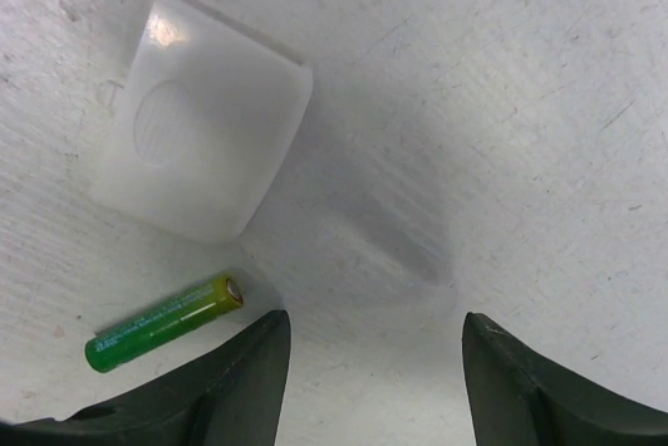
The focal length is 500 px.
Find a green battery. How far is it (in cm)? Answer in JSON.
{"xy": [195, 307], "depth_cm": 13.3}
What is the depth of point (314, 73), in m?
0.109
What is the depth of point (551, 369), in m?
0.096
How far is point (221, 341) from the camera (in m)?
0.149
